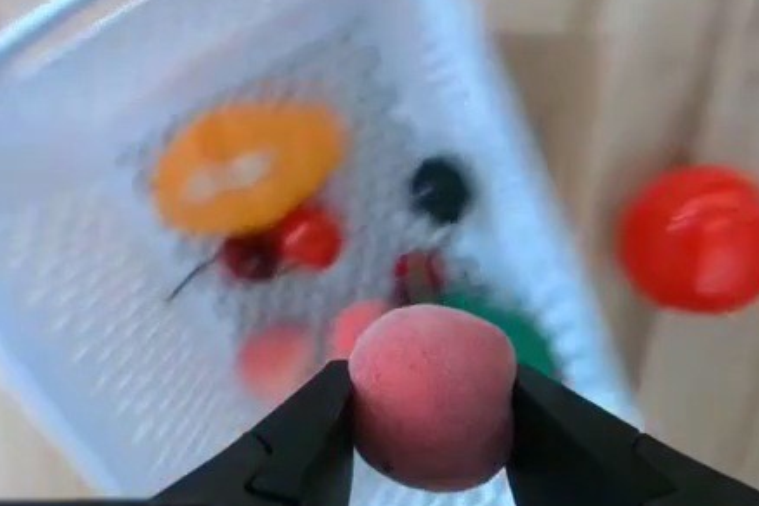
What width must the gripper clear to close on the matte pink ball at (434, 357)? about 2.6 cm
